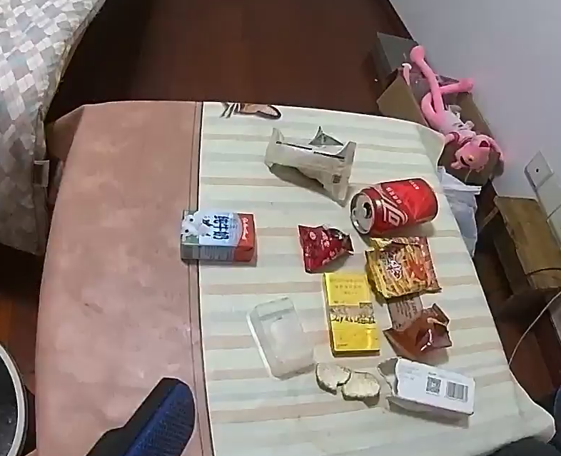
- Camera-to-surface at (83, 83) range? Report lengths in m. Number only.
= 1.308
- Work out which of the surface at (99, 105) and the surface at (165, 335) is closer to the camera.
= surface at (165, 335)
- Give me the range from the camera to the surface at (272, 189). Report lengths in m. Number only.
= 0.605
